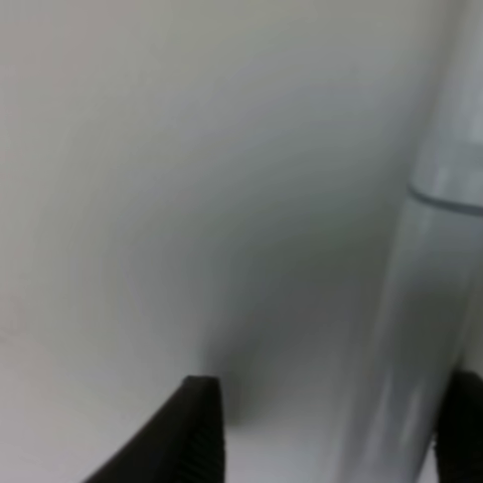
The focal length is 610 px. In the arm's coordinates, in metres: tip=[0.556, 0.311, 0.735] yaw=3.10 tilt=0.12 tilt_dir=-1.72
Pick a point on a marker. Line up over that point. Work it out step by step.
Marker: at (446, 262)
Going straight down, the gripper lands at: (332, 393)
Error right in the image: about 0.020 m
Error up in the image: about 0.031 m
Image right, in the arm's axes = (cos(yaw), sin(yaw)) = (cos(3.10), sin(3.10)) = (-0.999, 0.042)
Image up, in the arm's axes = (-sin(yaw), cos(yaw)) = (-0.042, -0.999)
Move = error right * image right + error up * image up = 0.020 * (-0.999, 0.042) + 0.031 * (-0.042, -0.999) = (-0.021, -0.030) m
New position = tip + move = (0.556, 0.311) + (-0.021, -0.030) = (0.535, 0.281) m
Length of the move = sqrt((-0.021)^2 + (-0.030)^2) = 0.037 m
Already lined up (within 0.02 m)? 0.037 >= 0.02, so no
